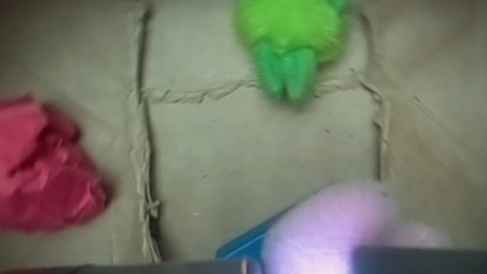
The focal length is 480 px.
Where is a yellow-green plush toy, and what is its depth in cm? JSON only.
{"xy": [290, 22], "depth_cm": 18.3}
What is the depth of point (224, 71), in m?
0.221
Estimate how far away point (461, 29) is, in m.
0.213
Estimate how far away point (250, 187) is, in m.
0.222
